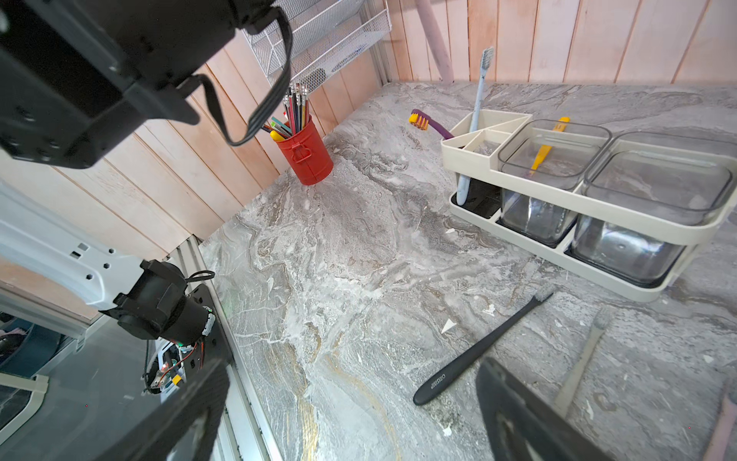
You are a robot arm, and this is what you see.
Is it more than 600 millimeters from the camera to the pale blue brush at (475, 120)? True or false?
False.
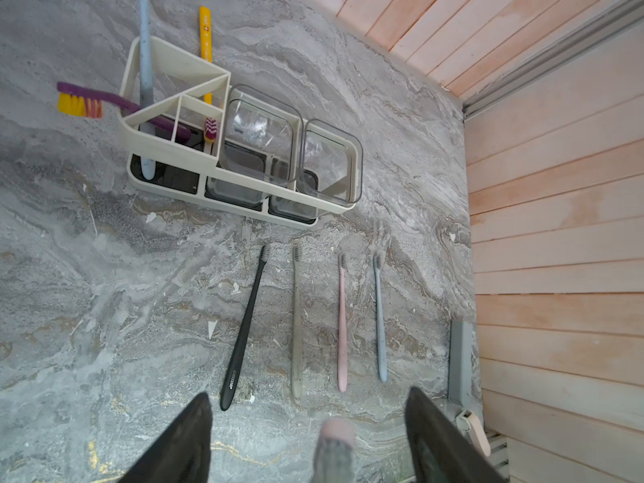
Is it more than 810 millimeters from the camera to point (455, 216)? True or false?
False.
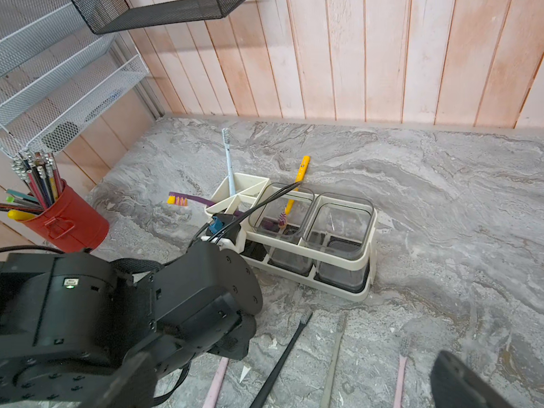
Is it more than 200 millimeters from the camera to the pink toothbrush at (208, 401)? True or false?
True.
